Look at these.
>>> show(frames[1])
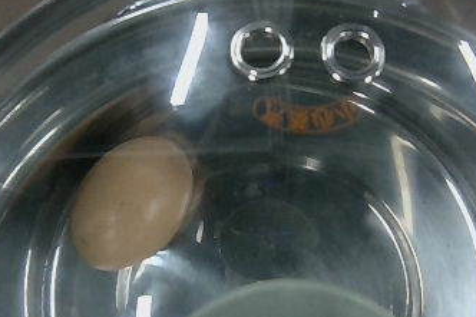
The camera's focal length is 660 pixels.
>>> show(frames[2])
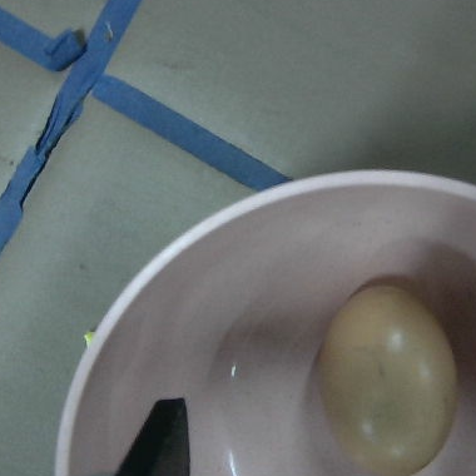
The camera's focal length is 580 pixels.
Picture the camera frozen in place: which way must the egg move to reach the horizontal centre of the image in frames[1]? right
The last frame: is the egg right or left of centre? right
